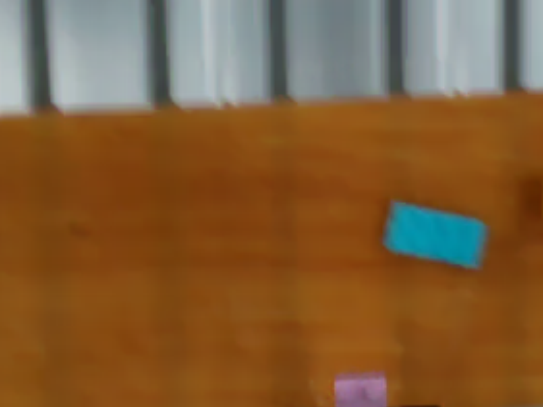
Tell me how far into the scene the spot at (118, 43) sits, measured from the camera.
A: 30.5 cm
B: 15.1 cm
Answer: A
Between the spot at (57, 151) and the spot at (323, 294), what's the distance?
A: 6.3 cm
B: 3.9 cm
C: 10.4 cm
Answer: C
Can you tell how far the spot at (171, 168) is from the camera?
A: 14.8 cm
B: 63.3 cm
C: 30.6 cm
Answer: C
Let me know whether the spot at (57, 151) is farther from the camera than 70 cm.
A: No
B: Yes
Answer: A
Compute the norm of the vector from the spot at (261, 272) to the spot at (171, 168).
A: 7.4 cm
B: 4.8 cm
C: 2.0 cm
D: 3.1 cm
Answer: B
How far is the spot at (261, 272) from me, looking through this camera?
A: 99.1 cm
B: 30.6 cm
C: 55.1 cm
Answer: B
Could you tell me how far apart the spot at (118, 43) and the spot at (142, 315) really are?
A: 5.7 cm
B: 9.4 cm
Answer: B
